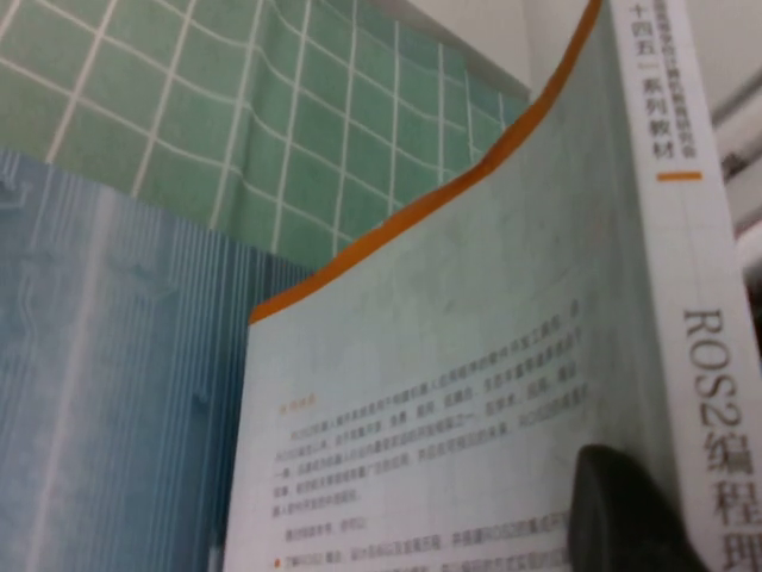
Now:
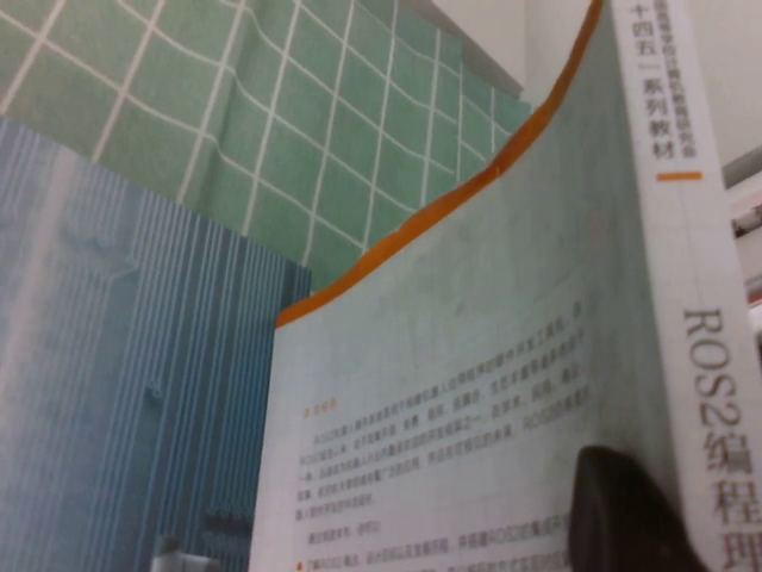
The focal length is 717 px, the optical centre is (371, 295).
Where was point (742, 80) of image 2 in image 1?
[741, 59]
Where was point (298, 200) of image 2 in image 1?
[320, 219]
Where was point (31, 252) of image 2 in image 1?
[82, 282]
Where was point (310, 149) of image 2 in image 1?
[327, 171]
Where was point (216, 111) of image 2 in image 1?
[236, 144]
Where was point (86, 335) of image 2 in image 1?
[136, 351]
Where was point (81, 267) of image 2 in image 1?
[127, 292]
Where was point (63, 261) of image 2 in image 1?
[111, 288]
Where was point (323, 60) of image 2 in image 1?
[332, 87]
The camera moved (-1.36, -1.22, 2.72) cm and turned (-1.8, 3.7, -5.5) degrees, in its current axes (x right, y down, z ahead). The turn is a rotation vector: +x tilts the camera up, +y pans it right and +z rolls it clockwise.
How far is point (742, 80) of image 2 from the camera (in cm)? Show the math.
In image 1: (741, 59)
Lens distortion: small
With the camera's turn undone = (741, 59) rotated by (1.8, -3.7, 5.5) degrees = (709, 75)
Disparity in x = 709 - 742 = -33 px
Pixels from centre = 709 - 371 = 338 px
Depth = (focal length × move right - pixels from centre × move ahead) / disparity = (717 × (-1.36) - 338 × 2.72) / (-33) = (-975.12 - 919.36) / (-33) = -1894.48 / (-33) = 57.4 cm
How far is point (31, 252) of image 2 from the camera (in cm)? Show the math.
In image 1: (82, 282)
Lens distortion: small
With the camera's turn undone = (82, 282) rotated by (1.8, -3.7, 5.5) degrees = (30, 228)
Disparity in y = 228 - 252 = -24 px
Pixels from centre = 228 - 295 = -67 px
Depth = (focal length × move down - pixels from centre × move ahead) / disparity = (717 × (-1.22) - (-67) × 2.72) / (-24) = (-874.74 - (-182.24)) / (-24) = -692.5 / (-24) = 28.9 cm
